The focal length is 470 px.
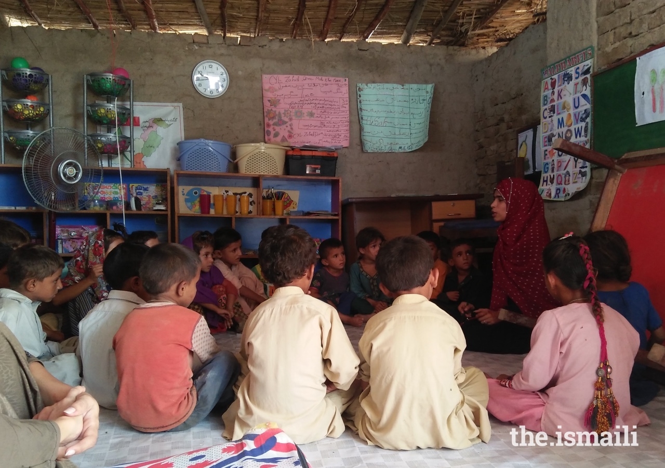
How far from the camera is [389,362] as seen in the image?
1742 mm

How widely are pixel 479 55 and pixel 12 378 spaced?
18.2 feet

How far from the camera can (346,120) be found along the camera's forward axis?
523cm

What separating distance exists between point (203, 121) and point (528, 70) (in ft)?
10.6

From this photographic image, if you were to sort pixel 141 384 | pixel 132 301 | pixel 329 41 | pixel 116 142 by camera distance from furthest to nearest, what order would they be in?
pixel 329 41 > pixel 116 142 > pixel 132 301 > pixel 141 384

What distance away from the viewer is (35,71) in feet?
13.5

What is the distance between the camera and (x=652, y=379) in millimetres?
2439

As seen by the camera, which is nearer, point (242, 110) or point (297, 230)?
point (297, 230)

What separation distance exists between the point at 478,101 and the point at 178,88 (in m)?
3.29

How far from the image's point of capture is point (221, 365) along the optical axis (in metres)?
2.03

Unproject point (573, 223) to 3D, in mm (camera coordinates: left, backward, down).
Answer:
(-1726, -3402, -76)

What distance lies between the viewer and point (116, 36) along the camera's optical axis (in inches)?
188

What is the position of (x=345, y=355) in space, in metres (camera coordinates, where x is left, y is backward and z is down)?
(-0.05, -1.81, 0.46)

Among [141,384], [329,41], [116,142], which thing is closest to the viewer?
[141,384]

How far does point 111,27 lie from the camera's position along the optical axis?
185 inches

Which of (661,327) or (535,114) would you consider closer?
(661,327)

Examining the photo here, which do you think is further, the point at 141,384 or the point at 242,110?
the point at 242,110

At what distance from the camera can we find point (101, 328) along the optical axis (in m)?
2.15

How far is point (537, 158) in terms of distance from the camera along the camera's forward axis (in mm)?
4137

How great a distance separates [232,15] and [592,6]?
3.12 m

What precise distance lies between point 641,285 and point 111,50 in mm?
4923

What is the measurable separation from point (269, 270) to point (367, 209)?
325 centimetres

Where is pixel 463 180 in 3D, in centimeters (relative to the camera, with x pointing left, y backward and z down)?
(-151, -550, -62)
